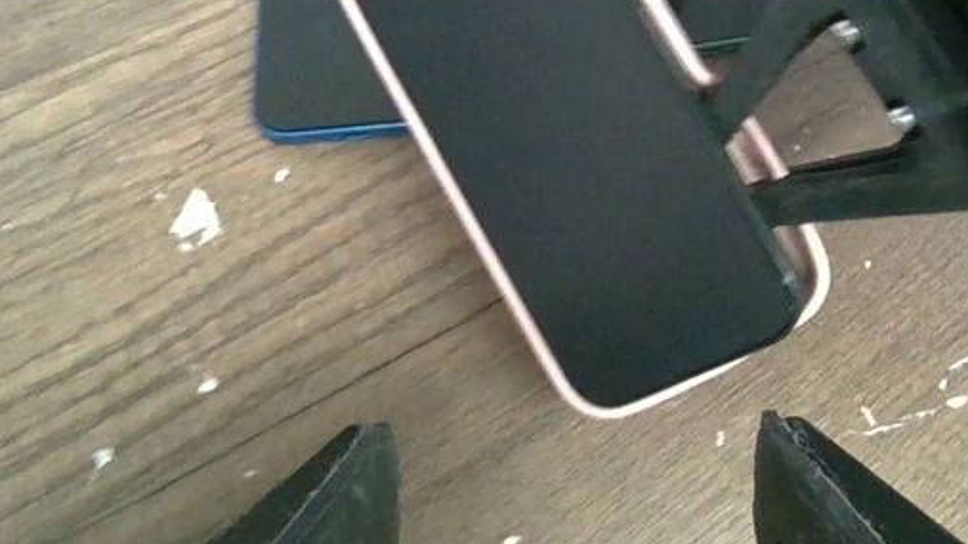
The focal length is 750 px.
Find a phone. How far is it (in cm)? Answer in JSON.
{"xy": [524, 42], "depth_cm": 18.6}
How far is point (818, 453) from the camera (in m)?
0.080
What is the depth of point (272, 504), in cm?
7.1
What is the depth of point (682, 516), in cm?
21.8
